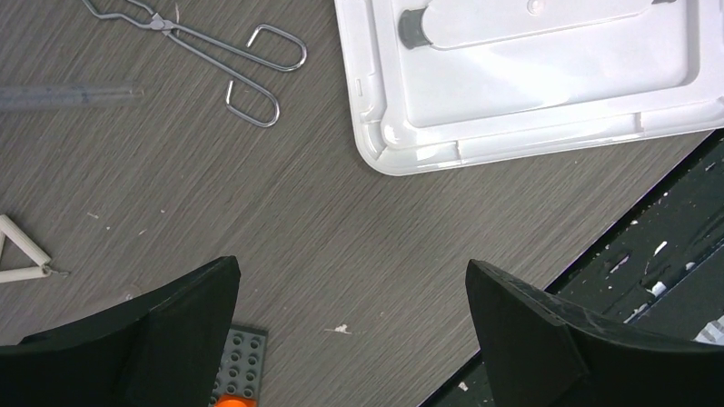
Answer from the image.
Horizontally speaking, is the small white triangle seen at [5, 229] between the white lid seen at [525, 76] and the right edge of the image?

no

If the picture were rotated 270 degrees clockwise, would the small white triangle seen at [5, 229] appear below or above the white lid seen at [525, 76]?

below

Taking image rows numbered from the bottom, is the row of the white lid seen at [525, 76] minus the row of the small white triangle seen at [5, 229] negative or positive?

positive

